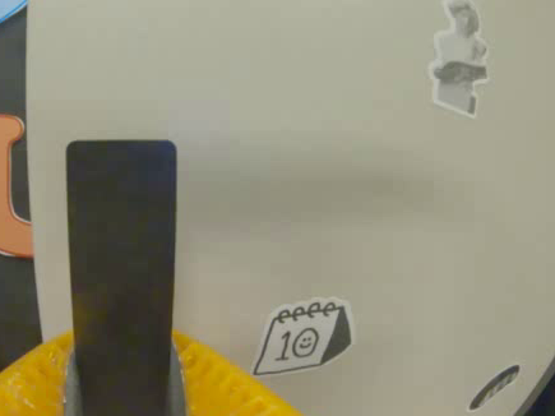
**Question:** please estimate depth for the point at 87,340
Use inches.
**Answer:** 4.4 in

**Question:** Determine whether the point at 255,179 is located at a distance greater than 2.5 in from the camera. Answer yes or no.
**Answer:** yes

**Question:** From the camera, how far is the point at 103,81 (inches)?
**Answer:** 5.3 in

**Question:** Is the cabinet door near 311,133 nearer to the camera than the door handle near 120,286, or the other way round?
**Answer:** the door handle

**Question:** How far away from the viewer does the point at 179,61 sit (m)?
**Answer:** 0.141 m

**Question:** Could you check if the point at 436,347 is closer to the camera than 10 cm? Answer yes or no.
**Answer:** no

